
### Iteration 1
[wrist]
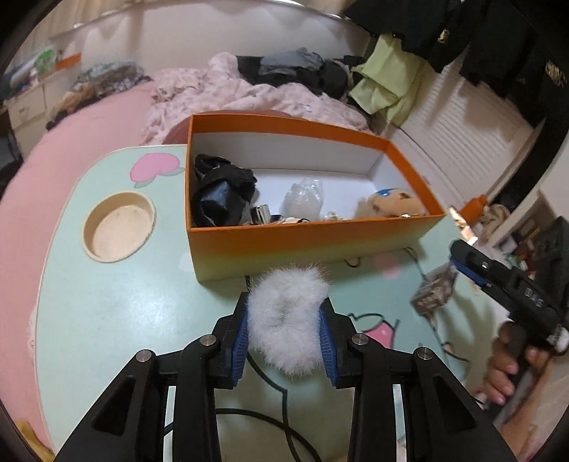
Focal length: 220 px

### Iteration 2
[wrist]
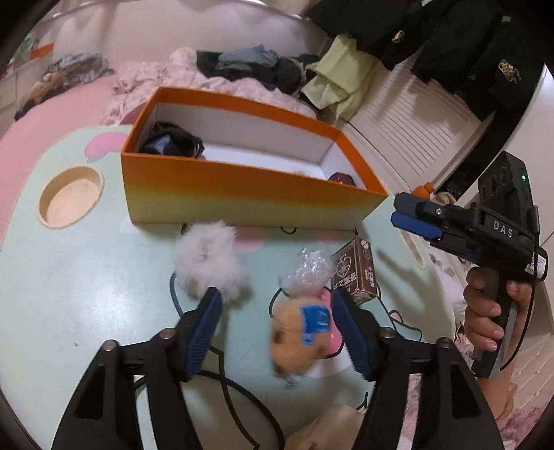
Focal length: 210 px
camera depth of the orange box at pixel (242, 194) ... 0.147 m
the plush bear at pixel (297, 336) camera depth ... 0.120 m
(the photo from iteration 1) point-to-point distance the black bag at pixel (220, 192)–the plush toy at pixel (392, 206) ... 0.140 m
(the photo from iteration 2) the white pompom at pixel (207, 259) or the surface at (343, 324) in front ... the surface at (343, 324)
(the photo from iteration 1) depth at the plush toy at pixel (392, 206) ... 0.174 m
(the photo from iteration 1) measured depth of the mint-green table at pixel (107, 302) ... 0.119 m
